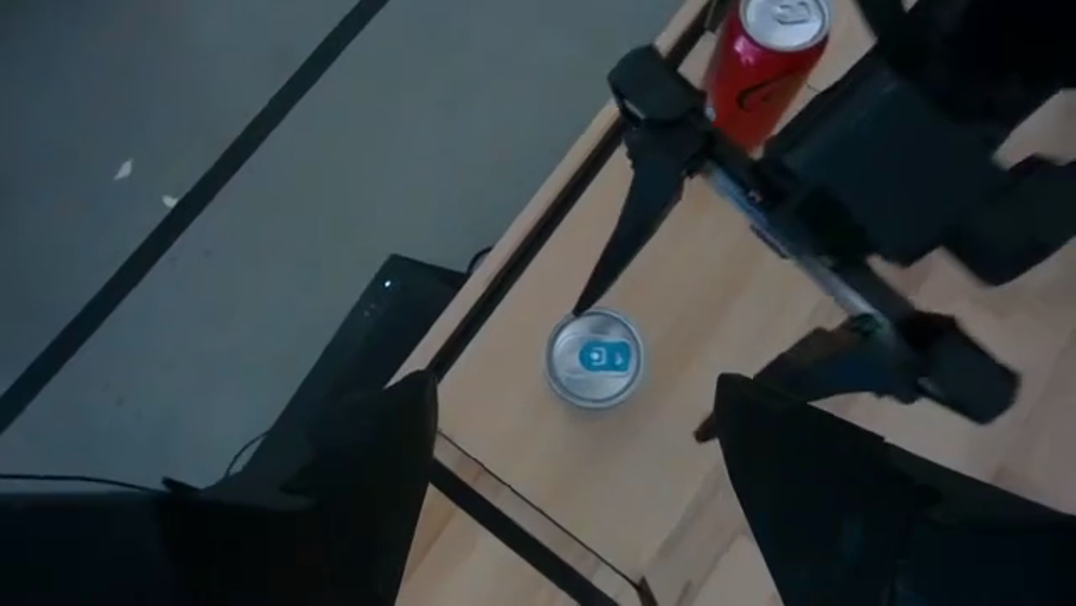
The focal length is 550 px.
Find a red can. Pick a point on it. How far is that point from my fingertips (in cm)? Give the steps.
Where the fingertips would meet: pixel (592, 404), depth ≈ 11.0 cm
Red can: pixel (775, 34), depth ≈ 32.5 cm
Ahead = object depth − fingertip depth = 32.5 − 11.0 = 21.5 cm
Right of the fingertips ≈ 13.1 cm
Down from the fingertips ≈ -18.4 cm
Straight-line distance = √(ahead² + right² + down²) = √(21.5² + 13.1² + (-18.4)²) = 31.2 cm
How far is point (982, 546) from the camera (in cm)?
5.4
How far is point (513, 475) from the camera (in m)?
0.391
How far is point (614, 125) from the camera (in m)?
0.483
